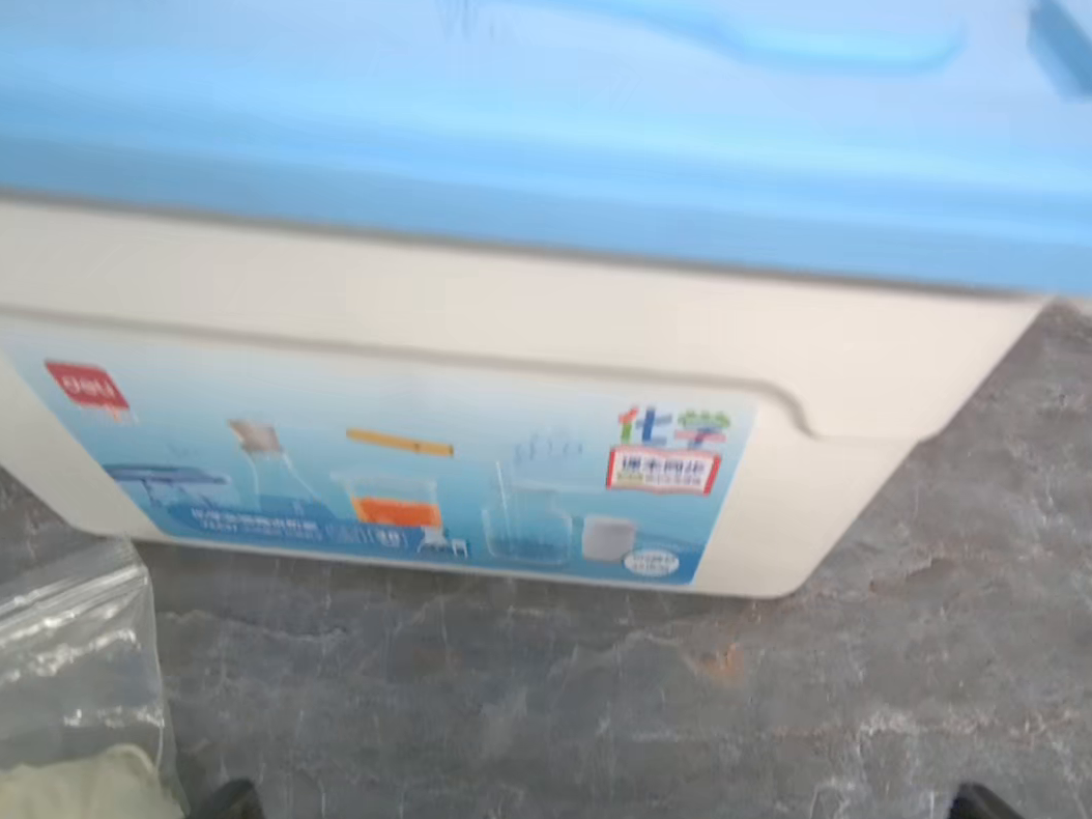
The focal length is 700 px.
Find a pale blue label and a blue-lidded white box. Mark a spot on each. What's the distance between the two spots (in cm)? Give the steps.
Pale blue label: pixel (381, 470), depth ≈ 19.1 cm
Blue-lidded white box: pixel (404, 318), depth ≈ 14.1 cm
Difference across the image ≈ 3.7 cm
Depth difference = 19.1 - 14.1 = 5.0 cm
Straight-line distance = √(difference across the image² + depth difference²) = √(3.7² + 5.0²) = 6.2 cm
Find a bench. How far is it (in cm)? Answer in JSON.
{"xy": [1090, 675], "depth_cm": 24.9}
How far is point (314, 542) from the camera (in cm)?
23.2
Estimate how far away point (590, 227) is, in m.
0.11
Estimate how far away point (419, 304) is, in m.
0.14
